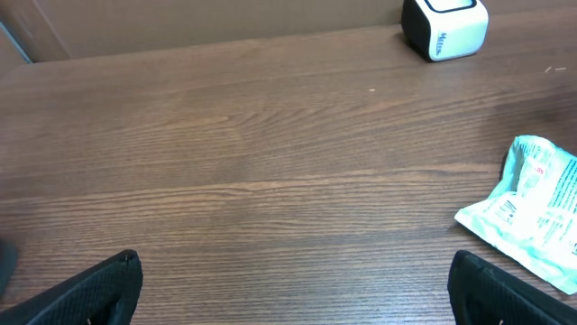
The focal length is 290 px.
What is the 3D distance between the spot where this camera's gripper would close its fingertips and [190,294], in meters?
0.170

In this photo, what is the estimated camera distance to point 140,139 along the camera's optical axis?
0.379 meters

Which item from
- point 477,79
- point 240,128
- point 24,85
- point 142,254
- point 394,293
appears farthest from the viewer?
point 24,85

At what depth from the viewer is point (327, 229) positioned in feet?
0.850

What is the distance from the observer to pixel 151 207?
29.7cm

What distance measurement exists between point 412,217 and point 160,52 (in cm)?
54.6

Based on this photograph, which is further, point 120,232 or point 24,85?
point 24,85

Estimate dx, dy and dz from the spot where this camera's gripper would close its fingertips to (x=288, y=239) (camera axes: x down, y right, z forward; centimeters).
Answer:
(3.3, 0.0, 16.1)

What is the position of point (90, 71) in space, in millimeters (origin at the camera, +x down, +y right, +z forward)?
(-171, -371, 540)

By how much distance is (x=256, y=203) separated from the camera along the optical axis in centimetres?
28.7

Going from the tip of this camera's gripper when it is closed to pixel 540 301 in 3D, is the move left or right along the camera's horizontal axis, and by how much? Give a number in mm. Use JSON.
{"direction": "right", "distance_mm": 56}

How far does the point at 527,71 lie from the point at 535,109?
9.2 centimetres

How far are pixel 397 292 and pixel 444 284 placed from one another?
0.145 meters

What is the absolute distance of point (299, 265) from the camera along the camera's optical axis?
9.40 inches

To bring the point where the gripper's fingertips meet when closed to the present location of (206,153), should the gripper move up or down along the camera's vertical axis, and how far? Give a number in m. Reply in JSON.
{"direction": "up", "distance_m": 0.046}

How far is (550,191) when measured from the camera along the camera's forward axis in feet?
0.760

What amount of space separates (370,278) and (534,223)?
13.5 centimetres

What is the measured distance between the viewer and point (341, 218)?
26.7 cm

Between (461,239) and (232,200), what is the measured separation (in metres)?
0.208

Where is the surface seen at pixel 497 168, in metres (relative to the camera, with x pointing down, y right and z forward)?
(0.005, 0.207, 0.290)

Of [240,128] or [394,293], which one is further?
[240,128]

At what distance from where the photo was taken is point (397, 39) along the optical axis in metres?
0.512

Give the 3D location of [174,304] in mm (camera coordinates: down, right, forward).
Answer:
(110, -90, 226)

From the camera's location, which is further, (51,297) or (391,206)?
(391,206)

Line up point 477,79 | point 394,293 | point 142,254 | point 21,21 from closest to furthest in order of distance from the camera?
point 394,293
point 142,254
point 477,79
point 21,21

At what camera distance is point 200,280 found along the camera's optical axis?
238mm

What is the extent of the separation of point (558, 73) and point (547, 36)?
12.1cm
